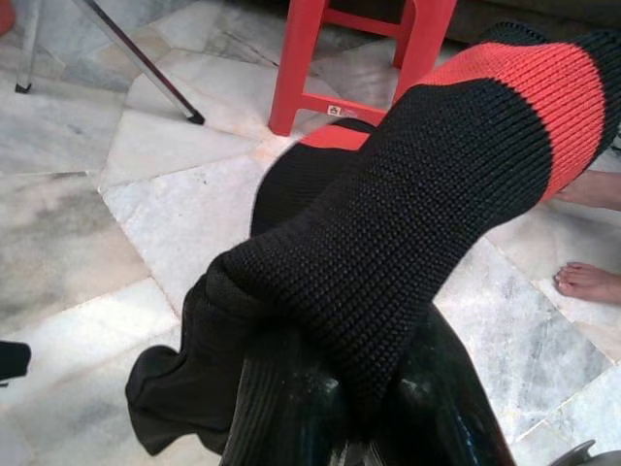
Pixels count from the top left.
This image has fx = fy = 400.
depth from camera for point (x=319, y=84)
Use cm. Around 102.9 cm.
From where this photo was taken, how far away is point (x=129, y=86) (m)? 0.963 m from the camera.
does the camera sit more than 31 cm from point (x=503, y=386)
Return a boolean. true
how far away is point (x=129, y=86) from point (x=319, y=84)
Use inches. Best guess: 18.6 in.
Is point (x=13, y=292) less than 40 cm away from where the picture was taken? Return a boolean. false
